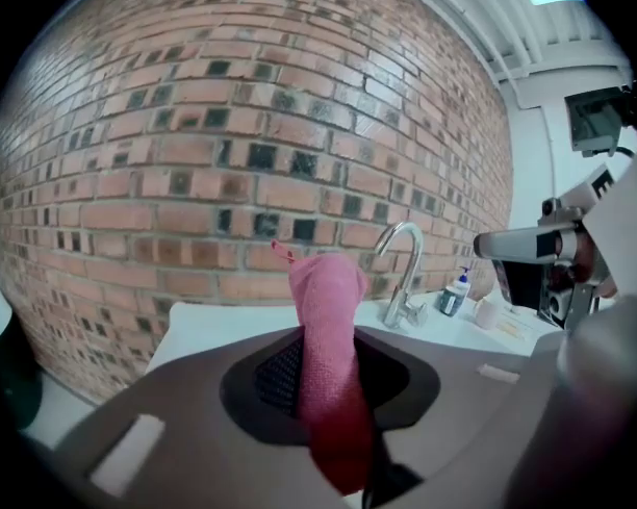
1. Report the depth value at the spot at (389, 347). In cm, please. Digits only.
6.6
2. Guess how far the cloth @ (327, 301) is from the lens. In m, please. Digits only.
0.097
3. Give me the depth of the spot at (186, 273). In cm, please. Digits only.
25.6
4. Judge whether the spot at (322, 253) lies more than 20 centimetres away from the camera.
yep
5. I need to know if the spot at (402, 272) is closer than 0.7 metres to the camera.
yep
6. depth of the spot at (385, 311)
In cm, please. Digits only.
39.8
